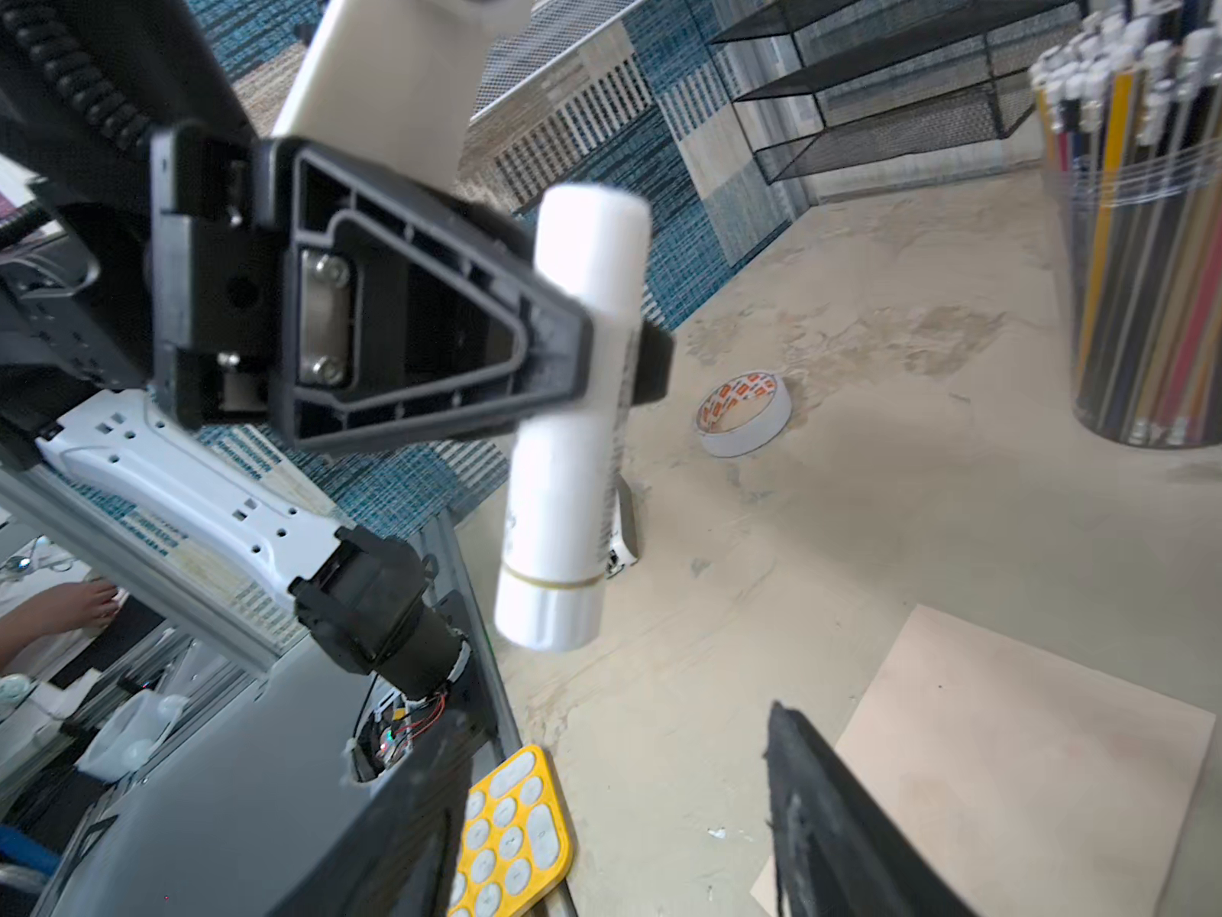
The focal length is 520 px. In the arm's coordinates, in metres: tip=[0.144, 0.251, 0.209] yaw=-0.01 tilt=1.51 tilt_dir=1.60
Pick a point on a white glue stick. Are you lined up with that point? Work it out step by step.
White glue stick: at (569, 445)
Going straight down, the gripper lands: below the image
Error right in the image ≈ 0.012 m
Error up in the image ≈ 0.037 m
Image right, in the arm's axes = (cos(yaw), sin(yaw)) = (cos(-0.01), sin(-0.01)) = (1.000, -0.010)
Image up, in the arm's axes = (-sin(yaw), cos(yaw)) = (0.010, 1.000)
Move = error right × image right + error up × image up = 0.012 × (1.000, -0.010) + 0.037 × (0.010, 1.000) = (0.012, 0.037) m
New position = tip + move = (0.144, 0.251) + (0.012, 0.037) = (0.156, 0.288) m
Distance to move = √(0.012² + 0.037²) = 0.039 m
Lined up (within 0.02 m)? 0.039 ≥ 0.02, so no
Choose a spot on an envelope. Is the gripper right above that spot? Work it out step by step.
Envelope: at (1031, 754)
Going straight down, the gripper lands: below the image
Error right in the image ≈ 0.088 m
Error up in the image ≈ 0.068 m
Image right, in the arm's axes = (cos(yaw), sin(yaw)) = (cos(-0.01), sin(-0.01)) = (1.000, -0.010)
Image up, in the arm's axes = (-sin(yaw), cos(yaw)) = (0.010, 1.000)
Move = error right × image right + error up × image up = 0.088 × (1.000, -0.010) + 0.068 × (0.010, 1.000) = (0.089, 0.067) m
New position = tip + move = (0.144, 0.251) + (0.089, 0.067) = (0.233, 0.318) m
Distance to move = √(0.089² + 0.067²) = 0.111 m
Lined up (within 0.02 m)? 0.111 ≥ 0.02, so no
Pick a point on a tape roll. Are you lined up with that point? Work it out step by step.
Tape roll: at (745, 414)
Going straight down, the gripper lands: below the image
Error right in the image ≈ 0.039 m
Error up in the image ≈ 0.389 m
Image right, in the arm's axes = (cos(yaw), sin(yaw)) = (cos(-0.01), sin(-0.01)) = (1.000, -0.010)
Image up, in the arm's axes = (-sin(yaw), cos(yaw)) = (0.010, 1.000)
Move = error right × image right + error up × image up = 0.039 × (1.000, -0.010) + 0.389 × (0.010, 1.000) = (0.043, 0.389) m
New position = tip + move = (0.144, 0.251) + (0.043, 0.389) = (0.187, 0.640) m
Distance to move = √(0.043² + 0.389²) = 0.391 m
Lined up (within 0.02 m)? 0.391 ≥ 0.02, so no
